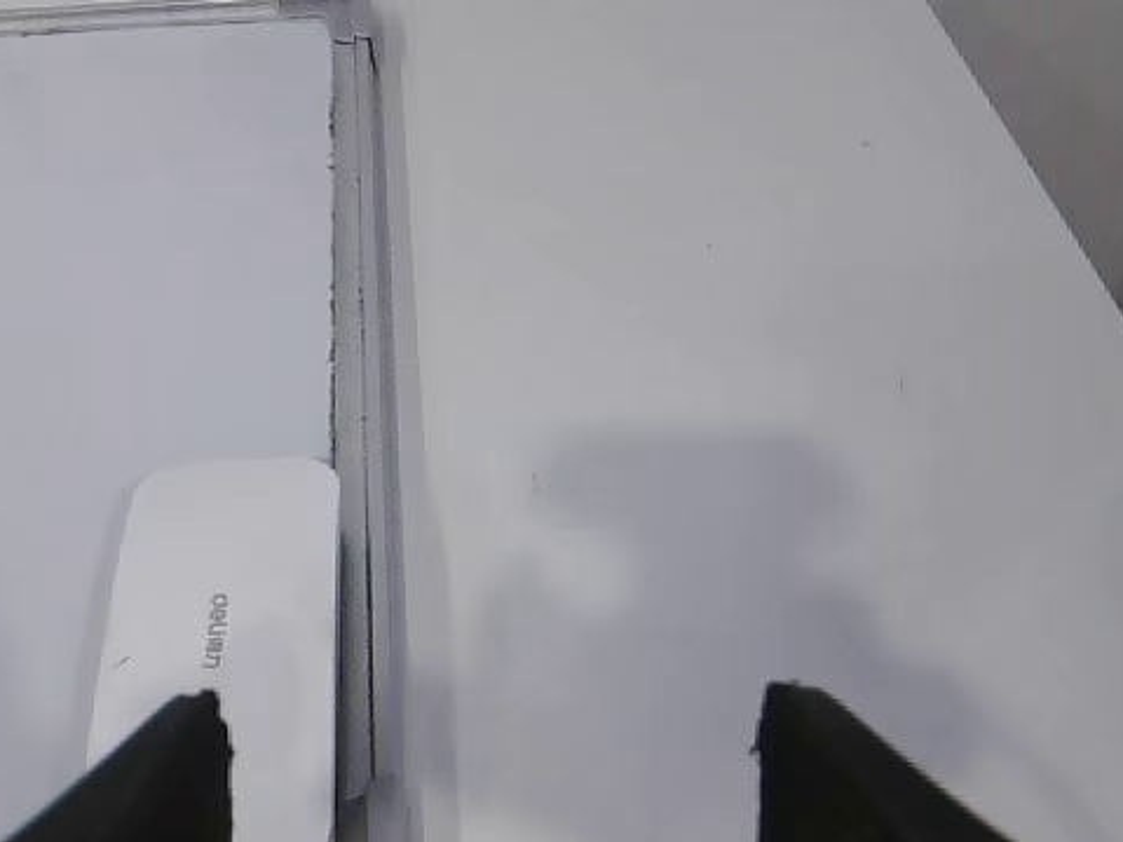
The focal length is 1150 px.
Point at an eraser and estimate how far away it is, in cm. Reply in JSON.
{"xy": [221, 669], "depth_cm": 29.8}
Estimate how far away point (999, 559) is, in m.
0.358
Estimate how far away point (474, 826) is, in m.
0.306
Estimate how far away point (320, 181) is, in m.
0.461
